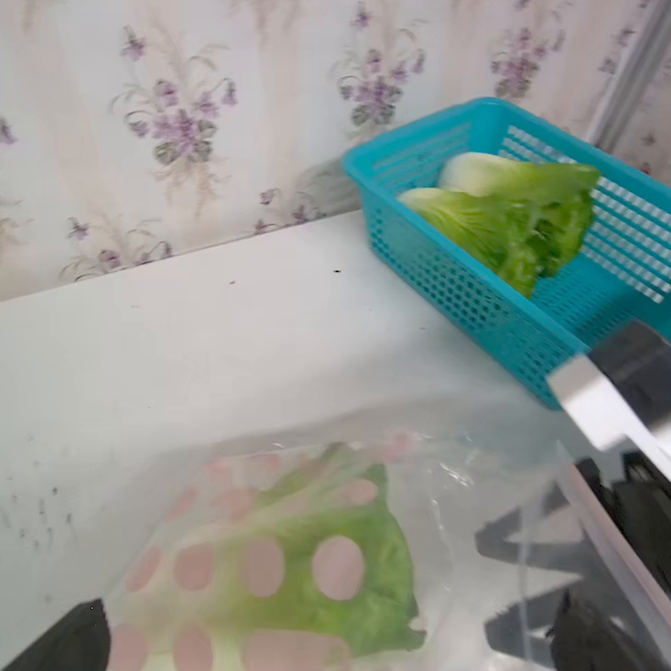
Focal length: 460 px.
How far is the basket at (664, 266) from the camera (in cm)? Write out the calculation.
Physical size ≈ 25.0 cm
Edges: (458, 326), (609, 155)
Size in the image = √((609 - 458)² + (326 - 155)²) = 228 px
Depth = focal length × physical size / size in the image = 460 × 25.0 / 228 = 50.4 cm
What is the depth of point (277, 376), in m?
0.44
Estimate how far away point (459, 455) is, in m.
0.41
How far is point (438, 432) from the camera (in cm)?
41.7
